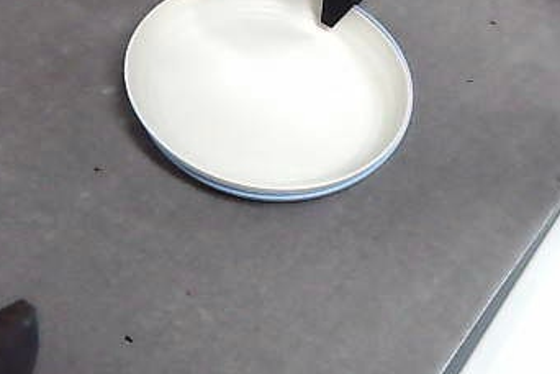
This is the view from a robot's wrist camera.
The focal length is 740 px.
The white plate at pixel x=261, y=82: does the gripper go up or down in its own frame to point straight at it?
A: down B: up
A

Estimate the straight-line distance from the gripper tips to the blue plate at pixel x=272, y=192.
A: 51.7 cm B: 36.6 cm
B

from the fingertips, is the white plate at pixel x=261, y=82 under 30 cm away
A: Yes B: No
B

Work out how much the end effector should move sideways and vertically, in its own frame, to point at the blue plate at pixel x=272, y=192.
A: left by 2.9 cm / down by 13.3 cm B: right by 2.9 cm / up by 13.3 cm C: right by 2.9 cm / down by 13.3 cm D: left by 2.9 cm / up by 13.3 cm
A

